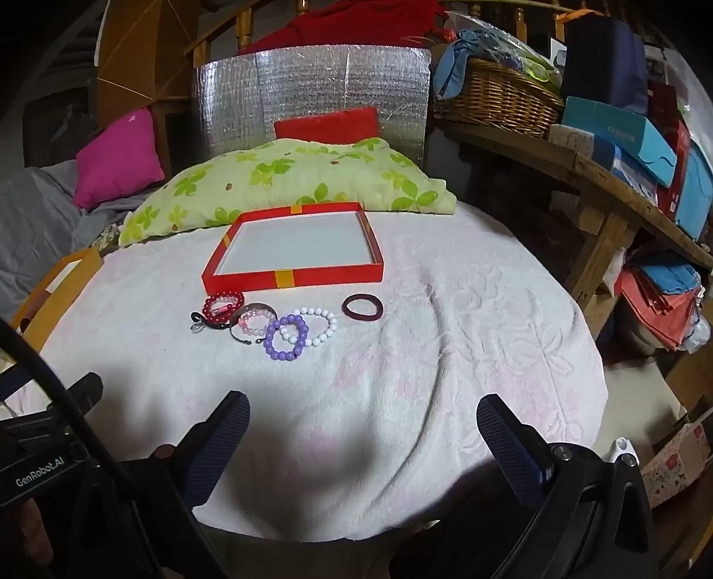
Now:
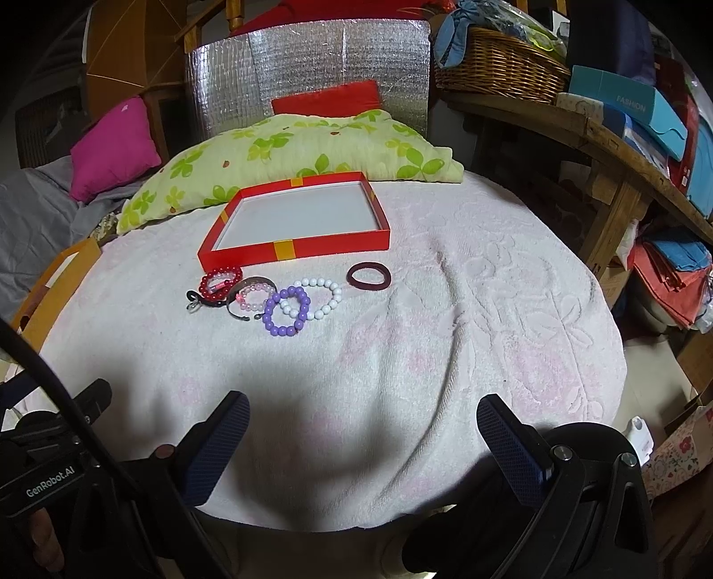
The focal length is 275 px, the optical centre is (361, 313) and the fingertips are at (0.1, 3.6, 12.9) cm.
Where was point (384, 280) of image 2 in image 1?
[377, 311]
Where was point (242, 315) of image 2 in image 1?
[244, 339]
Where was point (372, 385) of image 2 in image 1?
[363, 408]
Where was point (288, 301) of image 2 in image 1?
[287, 328]
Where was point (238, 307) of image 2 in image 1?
[240, 331]
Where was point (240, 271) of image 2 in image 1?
[242, 296]
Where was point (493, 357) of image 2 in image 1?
[475, 384]
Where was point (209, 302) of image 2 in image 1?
[212, 324]
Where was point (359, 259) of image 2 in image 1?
[354, 291]
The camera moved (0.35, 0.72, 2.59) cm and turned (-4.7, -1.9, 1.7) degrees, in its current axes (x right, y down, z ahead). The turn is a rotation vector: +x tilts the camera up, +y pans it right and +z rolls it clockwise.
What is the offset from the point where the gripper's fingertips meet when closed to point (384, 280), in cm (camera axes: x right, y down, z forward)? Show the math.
In image 1: (377, 311)
Lens distortion: small
With the camera's turn undone = (377, 311) rotated by (4.7, 1.9, -1.7) degrees = (386, 288)
Disparity in y = 288 - 280 = 8 px, too small to triangulate
Estimated depth ≈ 31.1 cm
Right of the camera = (x - centre x) * depth / focal length = (384 - 361) * 31.1 / 275 = 2.6 cm
Down from the camera = (y - centre y) * depth / focal length = (280 - 313) * 31.1 / 275 = -3.7 cm
Offset = (right, down, depth) - fingertips = (2.6, -3.7, 31.1) - (0.1, 3.6, 12.9) = (2.5, -7.3, 18.2) cm
Between the fingers? no
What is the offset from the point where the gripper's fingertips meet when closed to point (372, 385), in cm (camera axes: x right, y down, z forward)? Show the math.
In image 1: (363, 408)
Lens distortion: small
With the camera's turn undone = (363, 408) rotated by (4.7, 1.9, -1.7) degrees = (374, 383)
Disparity in x = 374 - 372 = 2 px, too small to triangulate
Estimated depth ≈ 23.0 cm
Right of the camera = (x - centre x) * depth / focal length = (372 - 361) * 23.0 / 275 = 0.9 cm
Down from the camera = (y - centre y) * depth / focal length = (385 - 313) * 23.0 / 275 = 6.0 cm
Offset = (right, down, depth) - fingertips = (0.9, 6.0, 23.0) - (0.1, 3.6, 12.9) = (0.8, 2.4, 10.1) cm
Between the fingers? no
